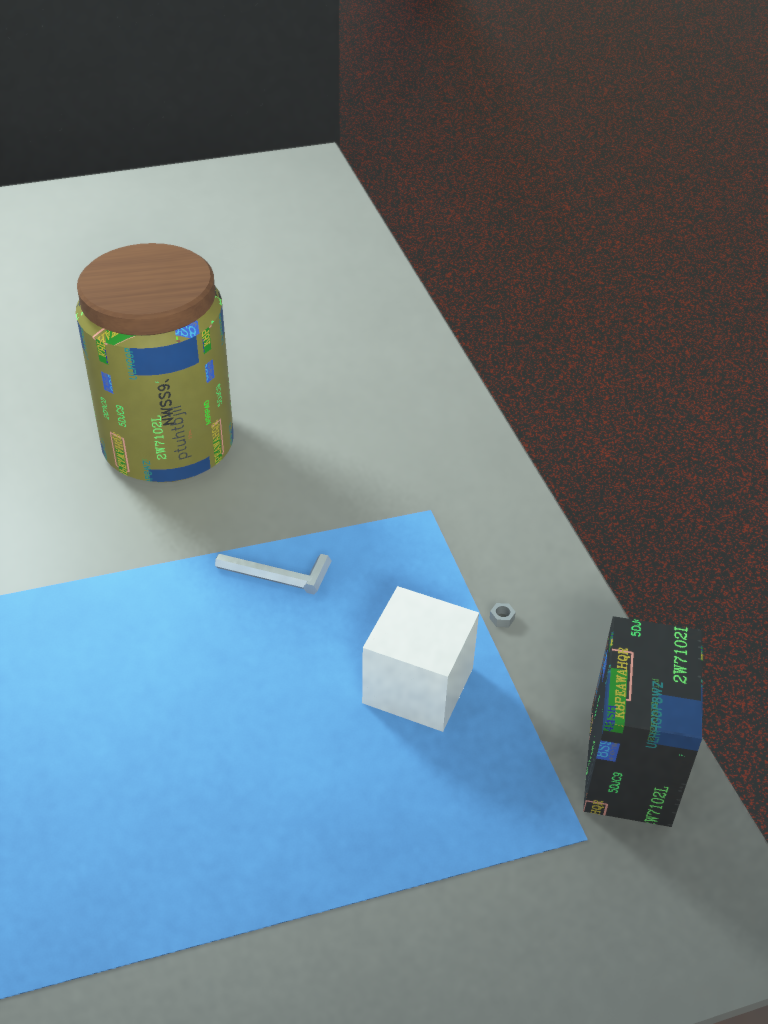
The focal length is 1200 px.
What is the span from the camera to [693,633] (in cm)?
59.7

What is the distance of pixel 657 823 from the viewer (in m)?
0.605

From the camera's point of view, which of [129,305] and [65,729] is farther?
[129,305]

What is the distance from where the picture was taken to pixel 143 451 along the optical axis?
75.8cm

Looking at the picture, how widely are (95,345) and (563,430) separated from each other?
3.975ft

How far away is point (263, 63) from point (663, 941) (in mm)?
1830

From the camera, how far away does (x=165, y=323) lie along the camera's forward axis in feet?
2.289

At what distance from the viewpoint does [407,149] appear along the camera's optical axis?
8.144 feet

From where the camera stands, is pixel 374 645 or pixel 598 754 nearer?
pixel 598 754

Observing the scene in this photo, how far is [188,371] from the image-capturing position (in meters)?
0.724

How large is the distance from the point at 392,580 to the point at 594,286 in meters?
1.517

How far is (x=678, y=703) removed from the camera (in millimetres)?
566

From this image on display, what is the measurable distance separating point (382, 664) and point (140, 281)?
27.7 centimetres

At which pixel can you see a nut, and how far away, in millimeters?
(502, 610), 705 millimeters

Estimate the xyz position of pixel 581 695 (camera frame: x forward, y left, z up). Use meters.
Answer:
(0.665, -0.110, -0.102)

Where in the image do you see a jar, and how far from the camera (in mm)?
(156, 361), 709 mm

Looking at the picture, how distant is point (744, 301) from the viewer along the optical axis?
210.2 cm

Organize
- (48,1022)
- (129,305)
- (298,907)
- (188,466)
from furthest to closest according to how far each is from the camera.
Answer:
(188,466) → (129,305) → (298,907) → (48,1022)

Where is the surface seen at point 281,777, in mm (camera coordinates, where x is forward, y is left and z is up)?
(622, 53, -138)
